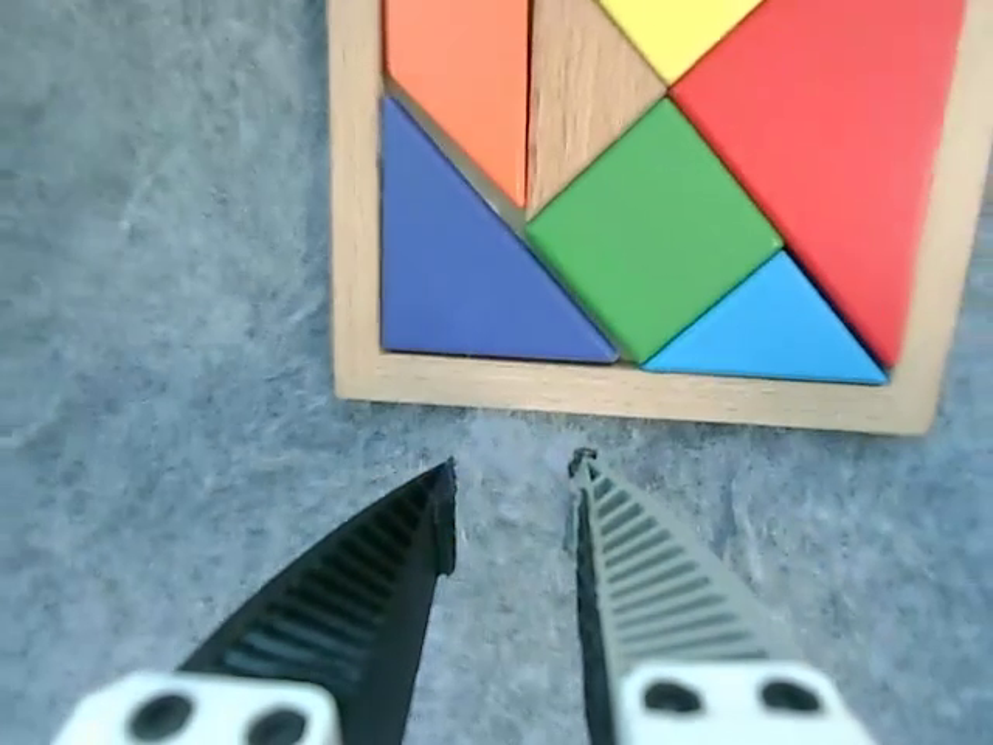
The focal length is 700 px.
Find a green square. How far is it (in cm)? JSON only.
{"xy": [650, 227], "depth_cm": 13.1}
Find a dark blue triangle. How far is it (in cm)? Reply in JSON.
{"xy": [456, 280], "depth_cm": 13.7}
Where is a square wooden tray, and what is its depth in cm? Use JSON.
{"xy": [622, 391], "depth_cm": 14.1}
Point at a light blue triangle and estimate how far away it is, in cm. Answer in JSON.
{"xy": [768, 331], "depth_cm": 13.5}
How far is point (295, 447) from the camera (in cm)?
15.8
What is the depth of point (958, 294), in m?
0.131
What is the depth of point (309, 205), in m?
0.144
